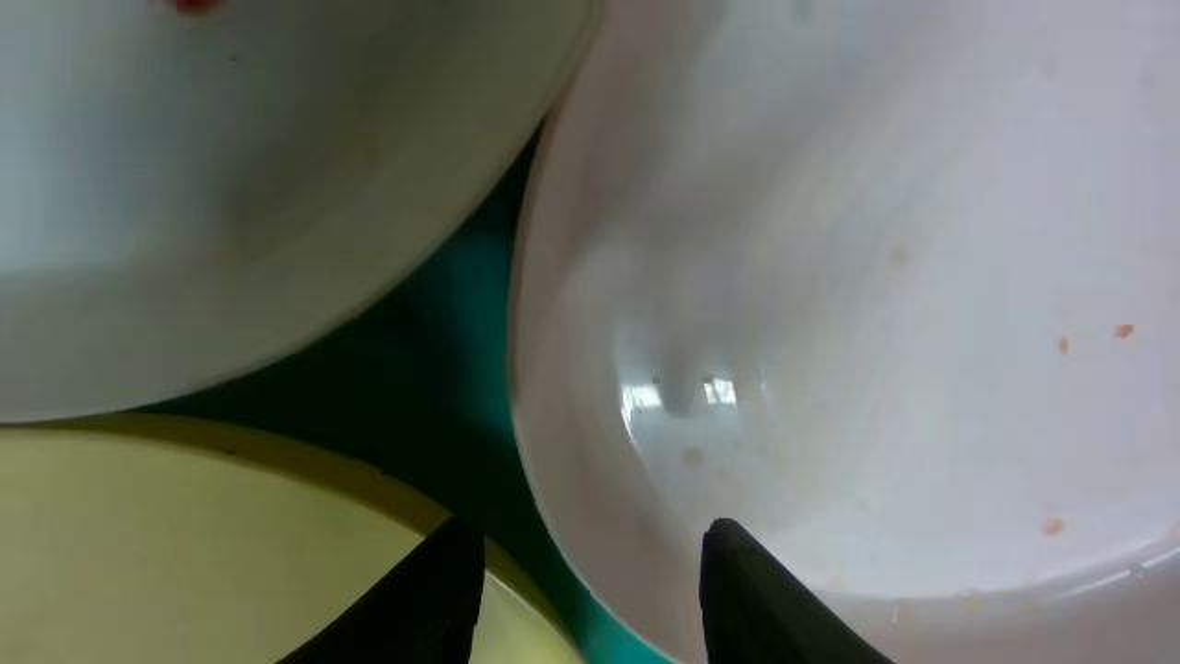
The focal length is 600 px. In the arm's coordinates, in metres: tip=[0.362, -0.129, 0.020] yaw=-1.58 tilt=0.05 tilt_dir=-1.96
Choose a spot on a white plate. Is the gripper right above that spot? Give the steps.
White plate: pixel (850, 246)
Spot straight below the gripper: (585, 514)
Error right in the image ≈ 0.044 m
Error up in the image ≈ 0.042 m
Image right, in the arm's axes = (cos(yaw), sin(yaw)) = (cos(-1.58), sin(-1.58)) = (-0.009, -1.000)
Image up, in the arm's axes = (-sin(yaw), cos(yaw)) = (1.000, -0.009)
Move = error right * image right + error up * image up = 0.044 * (-0.009, -1.000) + 0.042 * (1.000, -0.009) = (0.042, -0.044) m
Target = tip + move = (0.362, -0.129) + (0.042, -0.044) = (0.404, -0.173) m
Distance to move = sqrt(0.042^2 + (-0.044)^2) = 0.061 m
Lined up (within 0.02 m)? 0.061 >= 0.02, so no
